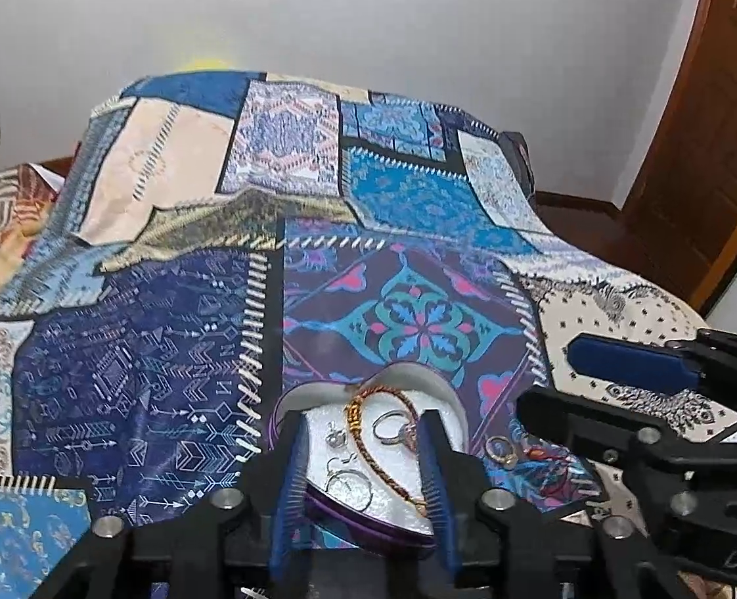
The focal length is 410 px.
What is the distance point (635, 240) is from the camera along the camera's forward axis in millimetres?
1836

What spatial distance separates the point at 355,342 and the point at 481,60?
151.4 cm

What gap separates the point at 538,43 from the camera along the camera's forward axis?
130.1cm

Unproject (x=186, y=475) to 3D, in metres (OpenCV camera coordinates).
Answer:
(-0.092, 0.087, 0.174)

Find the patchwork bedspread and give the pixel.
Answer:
[180,358]

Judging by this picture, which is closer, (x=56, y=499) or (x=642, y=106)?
(x=56, y=499)

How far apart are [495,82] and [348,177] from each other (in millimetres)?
1221

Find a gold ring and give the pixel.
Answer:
(503, 452)

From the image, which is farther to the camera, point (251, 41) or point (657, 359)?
point (251, 41)

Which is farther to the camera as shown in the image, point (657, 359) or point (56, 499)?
point (56, 499)

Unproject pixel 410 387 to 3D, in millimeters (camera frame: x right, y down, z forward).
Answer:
(23, 47, 214)

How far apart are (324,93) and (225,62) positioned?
743mm

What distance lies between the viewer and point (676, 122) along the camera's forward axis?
1.447m

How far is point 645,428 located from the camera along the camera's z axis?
0.302ft

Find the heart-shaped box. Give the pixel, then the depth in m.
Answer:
(364,519), 0.152 m

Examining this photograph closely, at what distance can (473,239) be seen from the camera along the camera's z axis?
0.501m

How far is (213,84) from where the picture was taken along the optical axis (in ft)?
1.982

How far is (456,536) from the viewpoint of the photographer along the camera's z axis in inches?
2.66

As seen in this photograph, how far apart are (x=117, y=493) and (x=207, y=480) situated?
0.054 meters

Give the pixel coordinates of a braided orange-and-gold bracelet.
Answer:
(387, 457)

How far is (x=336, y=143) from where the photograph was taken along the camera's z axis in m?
0.613
